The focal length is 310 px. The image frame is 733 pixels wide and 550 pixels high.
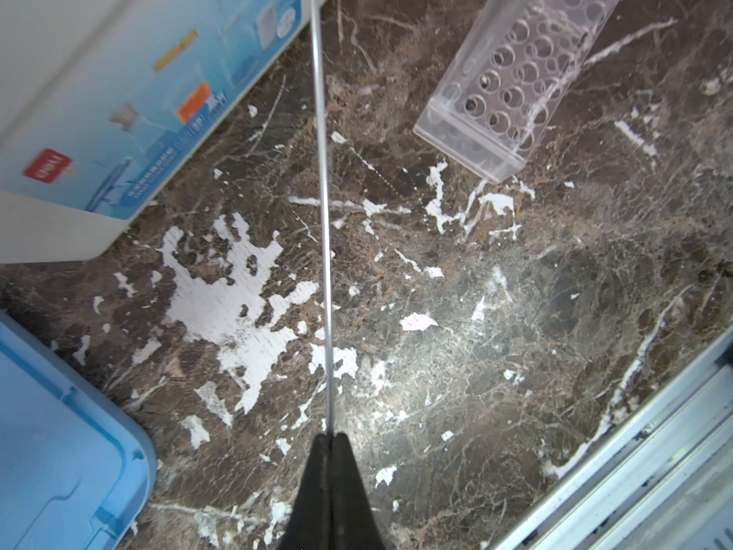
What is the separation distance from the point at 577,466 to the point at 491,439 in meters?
0.069

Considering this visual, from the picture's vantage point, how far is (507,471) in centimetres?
25.0

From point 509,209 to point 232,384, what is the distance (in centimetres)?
24.6

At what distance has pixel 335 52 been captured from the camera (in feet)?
0.775

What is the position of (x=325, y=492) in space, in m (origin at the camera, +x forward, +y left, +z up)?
(0.069, 0.010, -0.046)

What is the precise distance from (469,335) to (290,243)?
0.152m

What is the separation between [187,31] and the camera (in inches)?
5.47

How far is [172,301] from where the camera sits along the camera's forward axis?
0.710ft

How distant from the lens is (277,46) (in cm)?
21.3

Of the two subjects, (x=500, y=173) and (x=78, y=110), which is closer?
(x=78, y=110)

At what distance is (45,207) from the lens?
0.452 ft

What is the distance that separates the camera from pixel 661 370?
0.880 feet

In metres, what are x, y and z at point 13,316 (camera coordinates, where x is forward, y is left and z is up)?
(0.200, 0.265, -0.029)

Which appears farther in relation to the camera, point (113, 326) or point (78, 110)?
point (113, 326)

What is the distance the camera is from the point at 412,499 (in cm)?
23.9

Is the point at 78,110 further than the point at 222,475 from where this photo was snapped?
No

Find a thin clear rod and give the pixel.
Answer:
(322, 190)

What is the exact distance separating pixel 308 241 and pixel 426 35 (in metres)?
0.176
